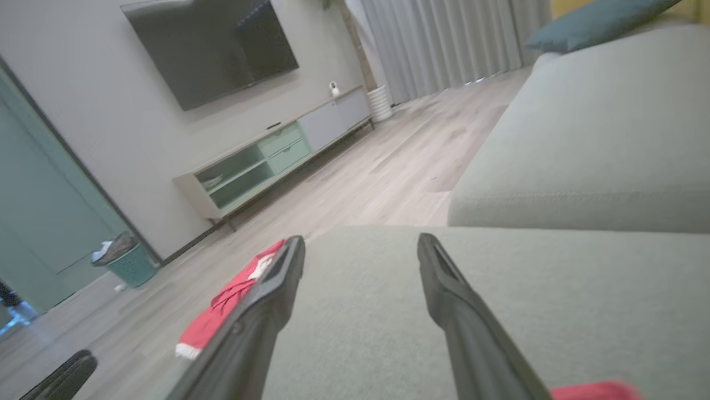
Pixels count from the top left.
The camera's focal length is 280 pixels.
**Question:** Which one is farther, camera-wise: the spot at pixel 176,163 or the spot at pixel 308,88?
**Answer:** spot at pixel 308,88

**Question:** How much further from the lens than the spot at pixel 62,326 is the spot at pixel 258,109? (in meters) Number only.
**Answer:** 0.83

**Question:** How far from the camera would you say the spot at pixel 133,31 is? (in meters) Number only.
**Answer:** 1.95

